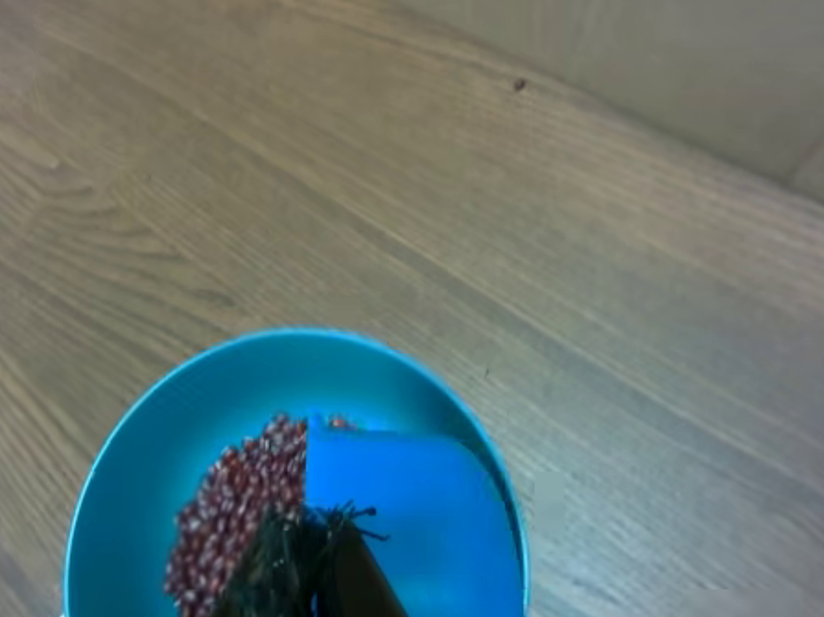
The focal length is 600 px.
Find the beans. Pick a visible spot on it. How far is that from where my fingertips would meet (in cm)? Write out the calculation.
Where the fingertips would meet: pixel (322, 548), depth ≈ 9.5 cm
Beans: pixel (220, 525), depth ≈ 26.3 cm
Ahead = object depth − fingertip depth = 26.3 − 9.5 = 16.8 cm
Right of the fingertips ≈ -4.5 cm
Down from the fingertips ≈ 5.2 cm
Distance = √(ahead² + right² + down²) = √(16.8² + (-4.5)² + 5.2²) = 18.2 cm
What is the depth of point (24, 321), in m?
0.386
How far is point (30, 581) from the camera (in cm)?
32.1
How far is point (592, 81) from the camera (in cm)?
38.3
